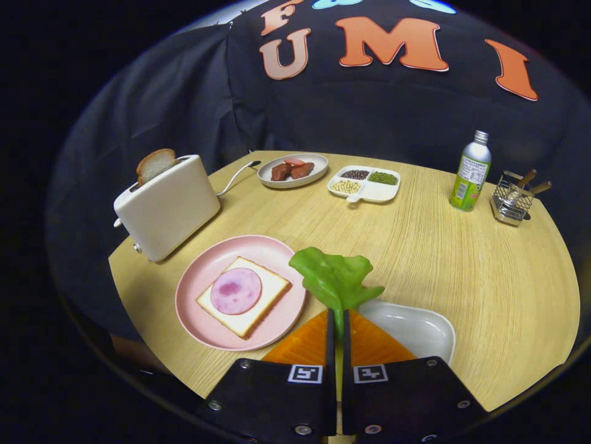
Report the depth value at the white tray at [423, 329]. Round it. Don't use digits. Six inches
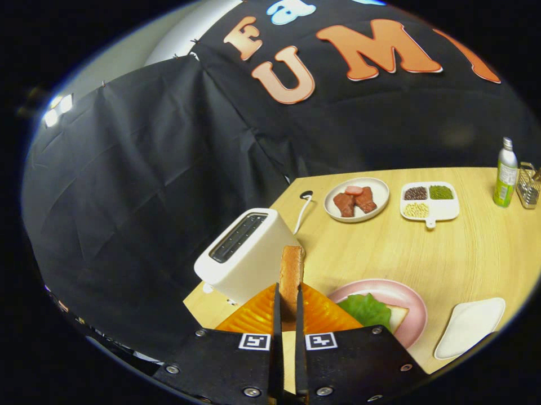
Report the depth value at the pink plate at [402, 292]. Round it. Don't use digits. Eight inches
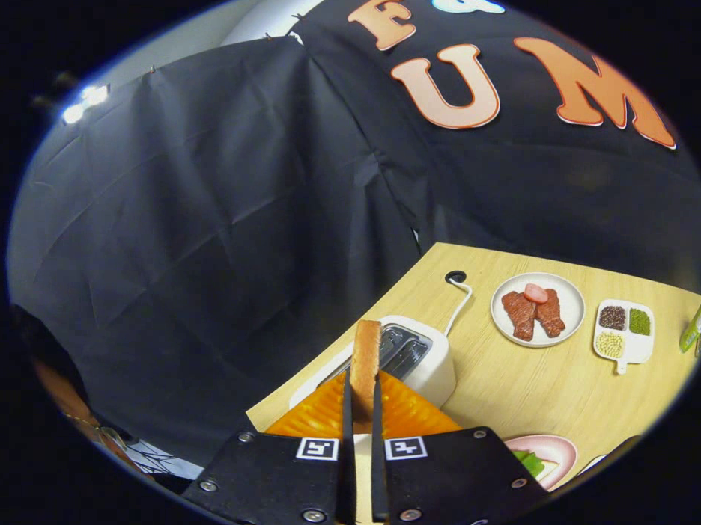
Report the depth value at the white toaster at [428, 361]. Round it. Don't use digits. Ten inches
